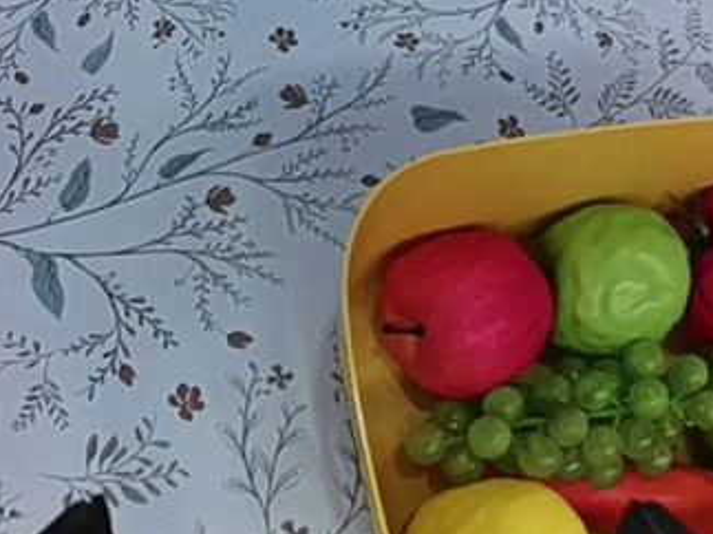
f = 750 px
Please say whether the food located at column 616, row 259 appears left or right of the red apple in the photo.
right

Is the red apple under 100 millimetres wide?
yes

